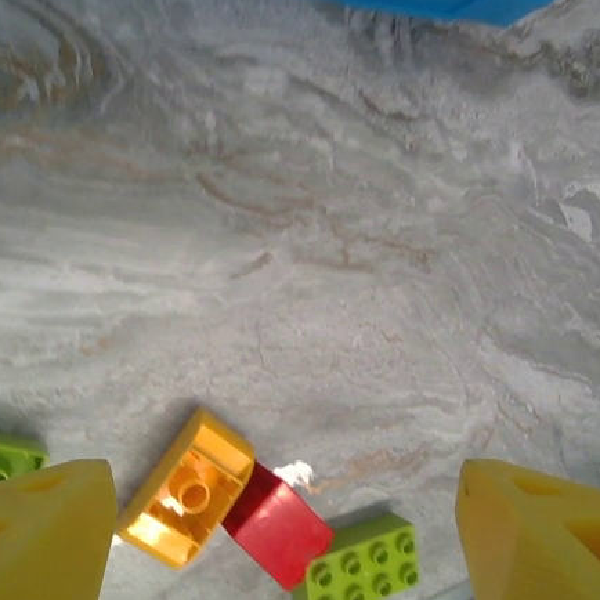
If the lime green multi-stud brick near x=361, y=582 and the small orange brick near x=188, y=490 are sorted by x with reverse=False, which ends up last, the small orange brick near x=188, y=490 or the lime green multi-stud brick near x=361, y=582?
The lime green multi-stud brick.
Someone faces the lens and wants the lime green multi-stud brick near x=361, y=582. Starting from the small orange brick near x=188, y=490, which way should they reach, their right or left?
Left.
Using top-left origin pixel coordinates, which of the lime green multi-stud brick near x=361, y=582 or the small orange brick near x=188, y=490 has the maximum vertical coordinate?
The lime green multi-stud brick.
